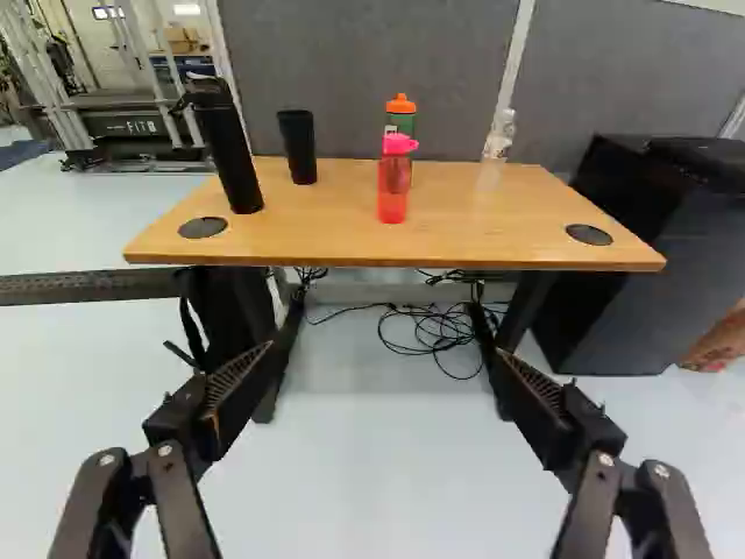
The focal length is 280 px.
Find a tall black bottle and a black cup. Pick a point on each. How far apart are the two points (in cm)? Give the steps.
Tall black bottle: at (228, 151), depth ≈ 54.4 cm
Black cup: at (298, 147), depth ≈ 70.2 cm
Gap across the image ≈ 12.8 cm
Depth gap = 70.2 − 54.4 = 15.8 cm
Straight-line distance = √(gap across the image² + depth gap²) = √(12.8² + 15.8²) = 20.3 cm
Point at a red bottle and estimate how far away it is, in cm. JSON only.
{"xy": [392, 192], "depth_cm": 56.8}
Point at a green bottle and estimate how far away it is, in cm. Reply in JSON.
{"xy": [402, 124], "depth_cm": 63.1}
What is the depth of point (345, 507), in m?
0.776
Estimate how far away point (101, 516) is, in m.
0.080
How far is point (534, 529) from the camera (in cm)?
74.1
